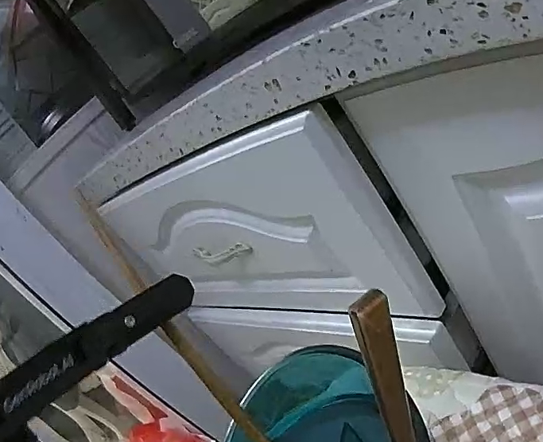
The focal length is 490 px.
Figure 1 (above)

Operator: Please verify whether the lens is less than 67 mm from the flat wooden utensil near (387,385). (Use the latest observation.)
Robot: No.
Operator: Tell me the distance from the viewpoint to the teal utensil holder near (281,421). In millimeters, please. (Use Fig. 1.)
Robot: 242
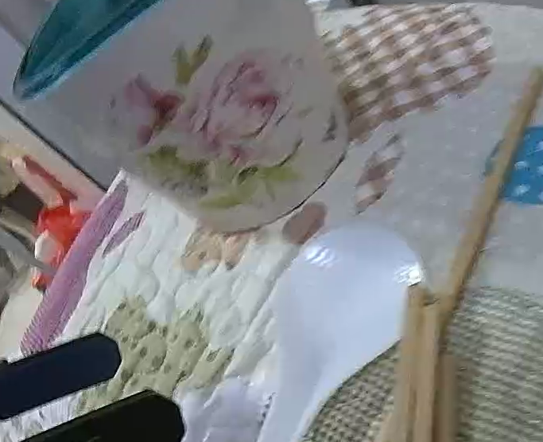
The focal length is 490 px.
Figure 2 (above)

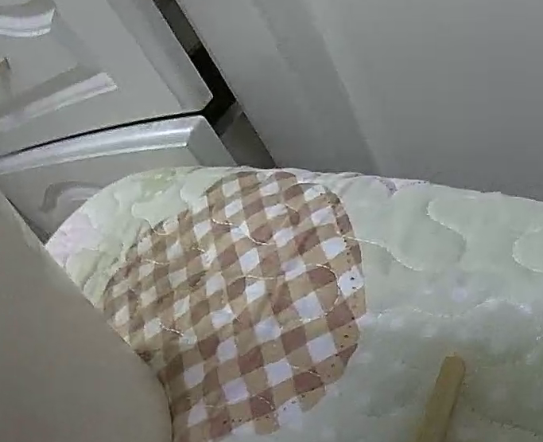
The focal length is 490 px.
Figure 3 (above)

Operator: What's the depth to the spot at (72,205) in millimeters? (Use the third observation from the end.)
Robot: 713
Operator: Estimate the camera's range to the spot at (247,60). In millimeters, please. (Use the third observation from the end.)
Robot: 387
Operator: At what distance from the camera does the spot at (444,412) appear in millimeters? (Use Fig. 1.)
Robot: 311
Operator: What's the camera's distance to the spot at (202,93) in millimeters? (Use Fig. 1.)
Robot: 385
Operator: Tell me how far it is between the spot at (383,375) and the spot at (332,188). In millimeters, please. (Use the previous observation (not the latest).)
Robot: 93
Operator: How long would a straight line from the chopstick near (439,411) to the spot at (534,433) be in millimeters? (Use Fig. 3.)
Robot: 26
